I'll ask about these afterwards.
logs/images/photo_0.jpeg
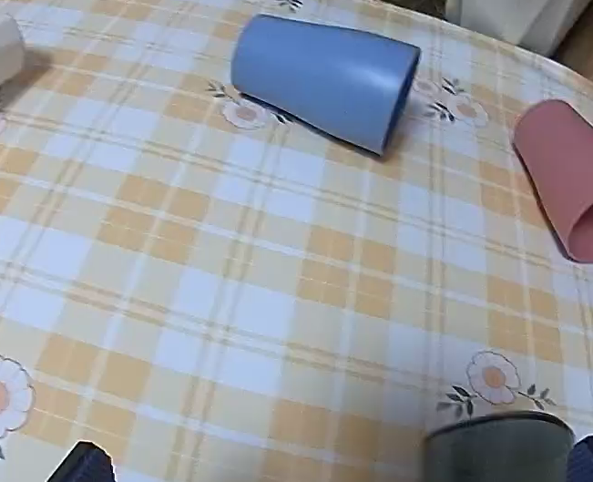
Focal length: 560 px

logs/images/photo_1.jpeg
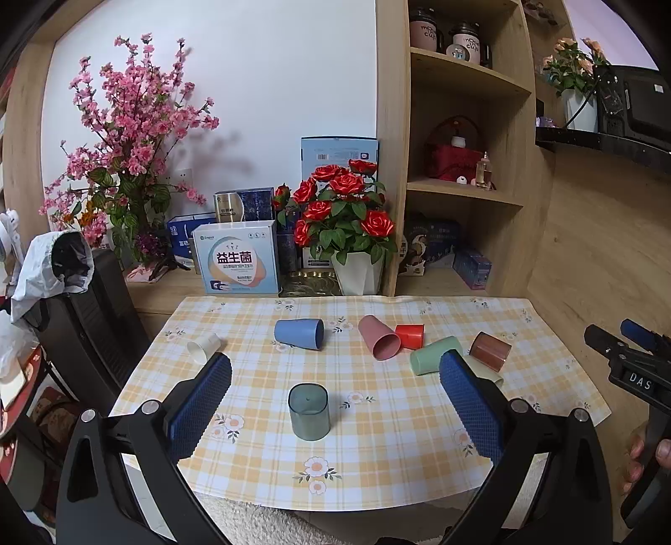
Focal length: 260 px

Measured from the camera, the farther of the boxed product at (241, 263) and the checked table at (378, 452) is the boxed product.
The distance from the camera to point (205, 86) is 73.9 cm.
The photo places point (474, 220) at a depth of 94.5 cm.
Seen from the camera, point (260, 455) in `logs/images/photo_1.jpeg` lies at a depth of 34.8 cm.
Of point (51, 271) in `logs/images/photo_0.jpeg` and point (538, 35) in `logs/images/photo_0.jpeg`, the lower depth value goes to point (51, 271) in `logs/images/photo_0.jpeg`.
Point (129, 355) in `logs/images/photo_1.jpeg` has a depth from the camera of 67.0 cm.
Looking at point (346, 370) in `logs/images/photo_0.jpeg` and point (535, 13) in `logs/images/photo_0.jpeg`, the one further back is point (535, 13) in `logs/images/photo_0.jpeg`.
